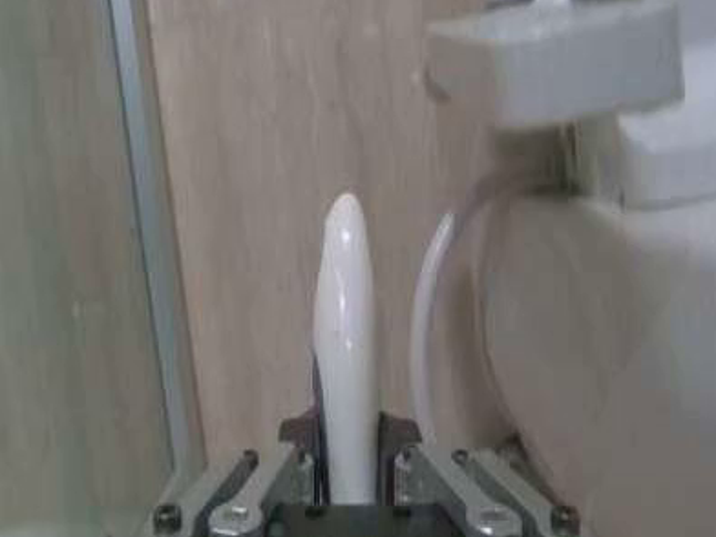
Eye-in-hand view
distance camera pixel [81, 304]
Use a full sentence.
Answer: The camera is separated from pixel [81, 304] by 62.7 centimeters.
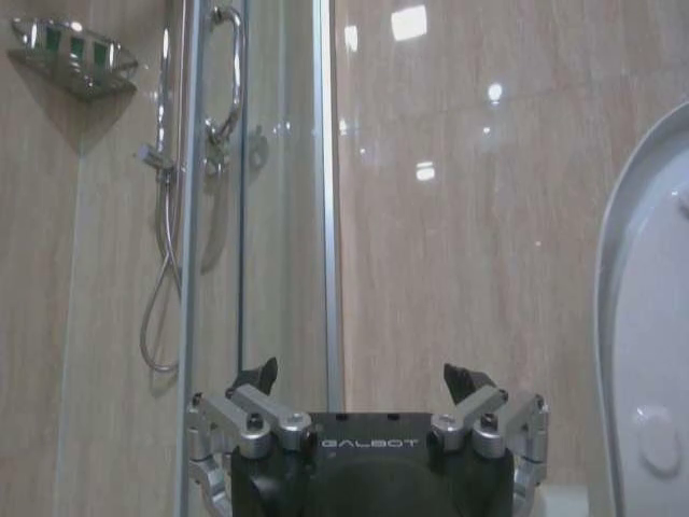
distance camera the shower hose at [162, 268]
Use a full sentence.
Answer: The camera is separated from the shower hose at [162, 268] by 93.5 centimeters.
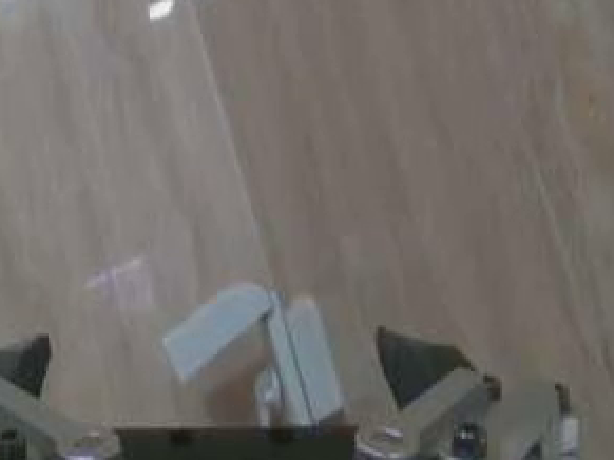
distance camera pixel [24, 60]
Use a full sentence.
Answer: The camera is separated from pixel [24, 60] by 81.4 centimeters.
